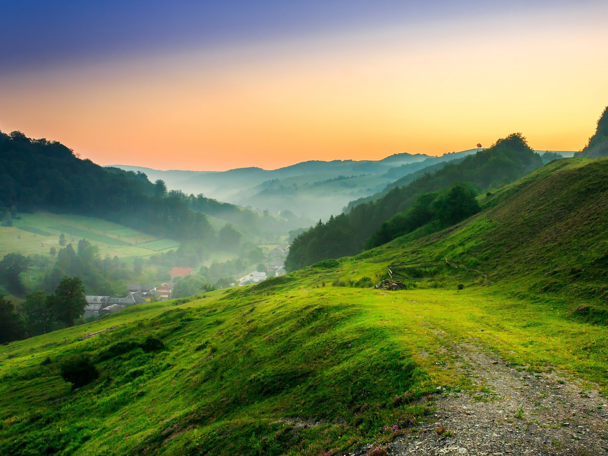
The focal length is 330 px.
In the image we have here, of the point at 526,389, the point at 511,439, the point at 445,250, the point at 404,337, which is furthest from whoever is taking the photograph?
the point at 445,250

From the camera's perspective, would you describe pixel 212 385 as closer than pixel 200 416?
No

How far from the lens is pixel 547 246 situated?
3690 centimetres

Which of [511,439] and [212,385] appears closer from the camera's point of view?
[511,439]

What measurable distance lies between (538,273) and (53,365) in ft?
201

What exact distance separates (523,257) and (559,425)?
3263 centimetres

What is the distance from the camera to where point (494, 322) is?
25675 mm

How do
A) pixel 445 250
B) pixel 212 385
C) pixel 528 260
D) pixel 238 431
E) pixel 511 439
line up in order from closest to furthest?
pixel 511 439 < pixel 238 431 < pixel 212 385 < pixel 528 260 < pixel 445 250

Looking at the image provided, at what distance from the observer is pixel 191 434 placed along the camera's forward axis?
2013cm

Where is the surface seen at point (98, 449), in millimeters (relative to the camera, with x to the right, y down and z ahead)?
(-14389, 15656, 24193)

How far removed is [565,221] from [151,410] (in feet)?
161

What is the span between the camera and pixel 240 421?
18814 millimetres

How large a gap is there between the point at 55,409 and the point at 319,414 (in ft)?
99.7

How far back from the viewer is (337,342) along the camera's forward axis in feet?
77.4

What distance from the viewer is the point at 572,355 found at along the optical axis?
1710cm

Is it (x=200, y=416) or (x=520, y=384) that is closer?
(x=520, y=384)

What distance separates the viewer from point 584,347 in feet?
58.1

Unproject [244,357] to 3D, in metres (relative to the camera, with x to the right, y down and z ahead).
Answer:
(-5.11, 11.34, 29.16)

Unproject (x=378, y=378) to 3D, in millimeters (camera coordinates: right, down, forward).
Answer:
(3912, 7827, 16949)

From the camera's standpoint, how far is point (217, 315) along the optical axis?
55750 mm

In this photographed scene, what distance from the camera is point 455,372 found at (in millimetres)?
16185

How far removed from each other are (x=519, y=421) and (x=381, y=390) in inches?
234

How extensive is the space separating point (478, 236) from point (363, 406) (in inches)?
1805
